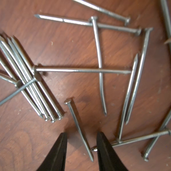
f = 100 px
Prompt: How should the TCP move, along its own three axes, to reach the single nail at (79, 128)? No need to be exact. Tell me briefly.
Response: Approximately 3 millimeters left, 11 millimeters up and 1 millimeter forward.

